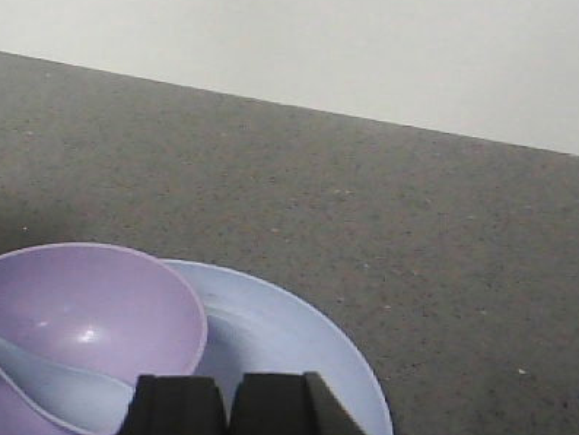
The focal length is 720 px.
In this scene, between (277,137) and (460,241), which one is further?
(277,137)

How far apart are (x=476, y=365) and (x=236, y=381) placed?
0.134 m

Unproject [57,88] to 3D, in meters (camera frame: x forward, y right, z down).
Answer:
(0.686, -0.223, -0.125)

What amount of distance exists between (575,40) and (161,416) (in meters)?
0.584

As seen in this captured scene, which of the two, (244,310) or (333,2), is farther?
(333,2)

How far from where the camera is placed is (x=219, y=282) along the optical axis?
0.410m

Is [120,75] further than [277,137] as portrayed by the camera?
Yes

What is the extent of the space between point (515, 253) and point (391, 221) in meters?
0.085

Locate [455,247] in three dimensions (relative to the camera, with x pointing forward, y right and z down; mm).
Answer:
(506, 112, 21)

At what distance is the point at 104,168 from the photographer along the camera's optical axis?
56.3cm

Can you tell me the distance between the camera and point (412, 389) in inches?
15.19

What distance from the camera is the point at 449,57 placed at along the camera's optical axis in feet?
2.078

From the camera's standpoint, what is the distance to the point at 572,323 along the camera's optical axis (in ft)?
1.470

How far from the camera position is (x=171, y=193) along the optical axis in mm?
539

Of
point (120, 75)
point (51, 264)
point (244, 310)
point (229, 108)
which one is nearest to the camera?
point (51, 264)

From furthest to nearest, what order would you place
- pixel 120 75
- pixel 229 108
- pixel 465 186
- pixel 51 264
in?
pixel 120 75 > pixel 229 108 > pixel 465 186 > pixel 51 264

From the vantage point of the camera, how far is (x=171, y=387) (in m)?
0.104

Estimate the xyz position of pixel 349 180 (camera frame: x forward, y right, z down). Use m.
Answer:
(0.576, 0.046, -0.029)

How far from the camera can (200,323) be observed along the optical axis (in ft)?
1.053

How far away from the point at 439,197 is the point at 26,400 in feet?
1.158

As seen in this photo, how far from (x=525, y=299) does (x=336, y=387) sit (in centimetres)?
16.3

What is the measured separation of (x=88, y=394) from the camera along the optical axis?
0.339m

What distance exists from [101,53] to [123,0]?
0.062 metres
